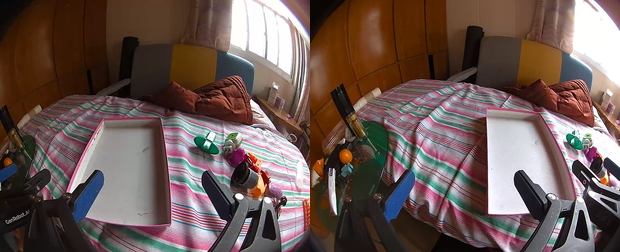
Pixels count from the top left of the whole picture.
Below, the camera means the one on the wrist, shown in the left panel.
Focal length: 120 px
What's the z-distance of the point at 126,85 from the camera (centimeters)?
107.2 centimeters or so.
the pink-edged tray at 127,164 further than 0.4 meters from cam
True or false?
False.
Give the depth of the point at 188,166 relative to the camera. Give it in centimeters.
Depth: 25.1 centimeters.
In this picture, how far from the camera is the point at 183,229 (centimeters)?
14.7 centimeters or so.
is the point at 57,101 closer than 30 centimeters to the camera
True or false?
False.
